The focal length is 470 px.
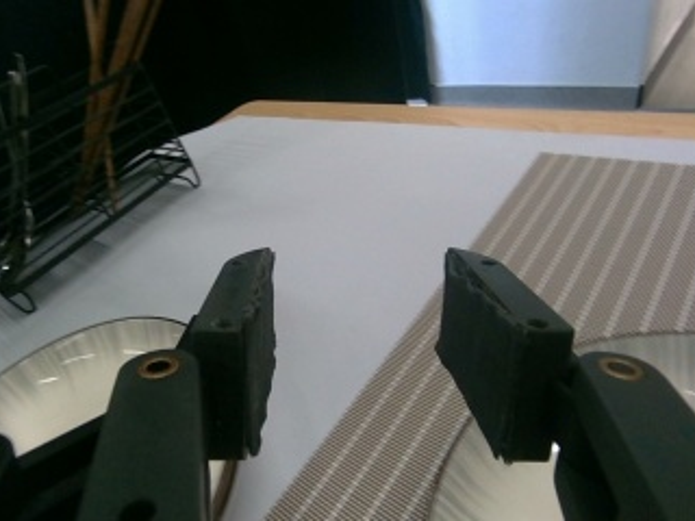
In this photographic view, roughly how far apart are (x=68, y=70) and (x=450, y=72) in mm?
1405

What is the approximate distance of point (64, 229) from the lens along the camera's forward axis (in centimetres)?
43.8

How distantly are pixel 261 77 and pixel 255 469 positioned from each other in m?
1.483

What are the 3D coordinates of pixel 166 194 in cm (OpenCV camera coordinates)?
(-18.9, -6.9, 48.0)

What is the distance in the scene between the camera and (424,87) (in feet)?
6.545

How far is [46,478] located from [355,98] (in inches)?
65.62

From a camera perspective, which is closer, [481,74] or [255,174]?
[255,174]

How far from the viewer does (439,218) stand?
0.336m

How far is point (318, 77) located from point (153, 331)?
1554 mm

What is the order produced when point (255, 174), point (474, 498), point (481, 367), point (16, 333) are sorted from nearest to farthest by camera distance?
point (481, 367), point (474, 498), point (16, 333), point (255, 174)

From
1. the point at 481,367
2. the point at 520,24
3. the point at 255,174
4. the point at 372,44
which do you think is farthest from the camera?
the point at 520,24

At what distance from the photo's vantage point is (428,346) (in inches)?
9.94

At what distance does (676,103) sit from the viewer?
1.566 m

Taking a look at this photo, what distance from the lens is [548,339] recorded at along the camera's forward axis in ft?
0.231

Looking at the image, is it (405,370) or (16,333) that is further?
(16,333)

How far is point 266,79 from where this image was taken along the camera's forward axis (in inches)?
59.79

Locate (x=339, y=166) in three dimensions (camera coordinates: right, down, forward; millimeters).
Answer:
(-8, -87, 434)

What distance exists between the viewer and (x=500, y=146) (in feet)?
1.282

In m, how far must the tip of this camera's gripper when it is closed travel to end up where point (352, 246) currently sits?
0.223

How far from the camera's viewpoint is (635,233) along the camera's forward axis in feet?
0.919

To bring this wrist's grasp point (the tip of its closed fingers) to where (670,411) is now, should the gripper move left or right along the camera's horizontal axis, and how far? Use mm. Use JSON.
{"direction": "right", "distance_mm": 39}

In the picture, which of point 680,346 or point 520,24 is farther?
point 520,24

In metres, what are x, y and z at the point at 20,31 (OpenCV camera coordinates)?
(-0.719, -0.505, 0.984)

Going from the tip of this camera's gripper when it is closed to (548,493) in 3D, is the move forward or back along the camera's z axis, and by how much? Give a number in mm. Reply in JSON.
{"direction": "forward", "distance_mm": 65}

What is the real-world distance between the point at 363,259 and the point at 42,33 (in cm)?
111.2

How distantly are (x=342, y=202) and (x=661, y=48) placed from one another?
178.7 centimetres

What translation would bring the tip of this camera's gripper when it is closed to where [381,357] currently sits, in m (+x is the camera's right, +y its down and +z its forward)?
(0.016, 0.045, 0.141)
